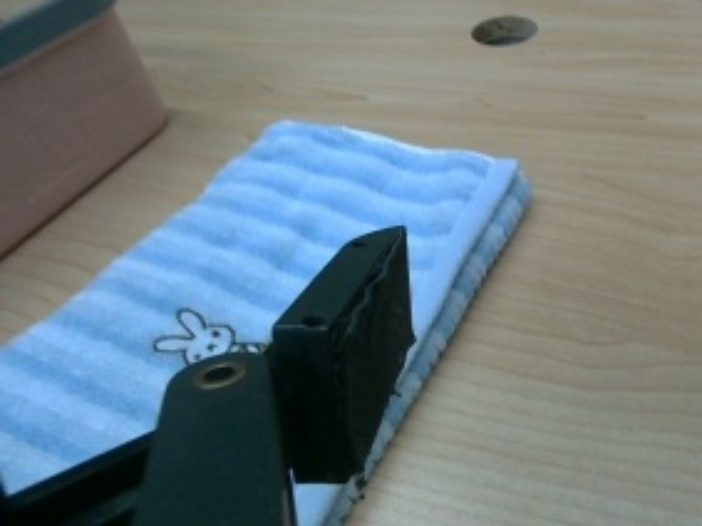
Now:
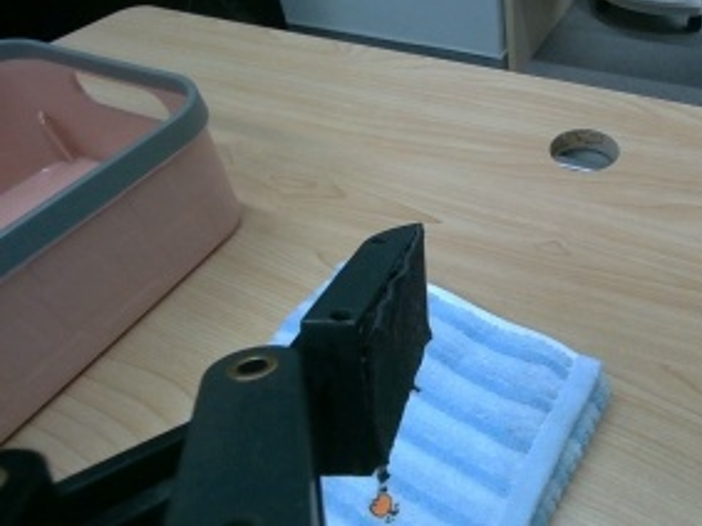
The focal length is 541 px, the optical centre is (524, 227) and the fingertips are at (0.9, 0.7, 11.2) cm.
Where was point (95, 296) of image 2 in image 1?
[15, 168]
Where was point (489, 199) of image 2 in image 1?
[415, 76]
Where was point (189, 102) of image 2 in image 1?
out of view
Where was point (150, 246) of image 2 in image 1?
[70, 125]
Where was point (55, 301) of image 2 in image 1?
out of view
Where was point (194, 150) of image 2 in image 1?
[104, 28]
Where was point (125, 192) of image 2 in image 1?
[30, 57]
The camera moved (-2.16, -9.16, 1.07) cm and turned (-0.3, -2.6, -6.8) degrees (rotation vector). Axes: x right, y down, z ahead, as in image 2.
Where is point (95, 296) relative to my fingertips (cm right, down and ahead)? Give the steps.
Match in image 1: (15, 168)
Lens distortion: small
Corrected for the turn = (15, 168) rotated by (0.3, 2.6, 6.8) degrees = (69, 111)
Shift in y = 111 - 296 = -185 px
Pixels from centre = 111 - 227 = -116 px
Depth = (focal length * move down - pixels from centre * move ahead) / shift = (541 * (-9.16) - (-116) * 1.07) / (-185) = (-4955.56 - (-124.12)) / (-185) = -4831.44 / (-185) = 26.1 cm
Right of the camera ~ -20.9 cm
Down from the camera ~ 3.4 cm
From the fingertips = (right, down, depth) - fingertips = (-20.9, 3.4, 26.1) - (0.9, 0.7, 11.2) = (-21.8, 2.7, 14.9) cm
Is that point where the fingertips would close? no
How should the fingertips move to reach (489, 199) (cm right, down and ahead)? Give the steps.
Match in image 1: (415, 76)
Lens distortion: small
Corrected for the turn = (415, 76) rotated by (0.3, 2.6, 6.8) degrees = (459, 64)
Shift in y = 64 - 199 = -135 px
Pixels from centre = 64 - 227 = -163 px
Depth = (focal length * move down - pixels from centre * move ahead) / shift = (541 * (-9.16) - (-163) * 1.07) / (-135) = (-4955.56 - (-174.41)) / (-135) = -4781.15 / (-135) = 35.4 cm
Right of the camera = (x - centre x) * depth / focal length = (489 - 524) * 35.4 / 541 = -2.3 cm
Down from the camera = (y - centre y) * depth / focal length = (199 - 227) * 35.4 / 541 = -1.8 cm
From the fingertips = (right, down, depth) - fingertips = (-2.3, -1.8, 35.4) - (0.9, 0.7, 11.2) = (-3.2, -2.5, 24.2) cm
Is that point where the fingertips would close? no
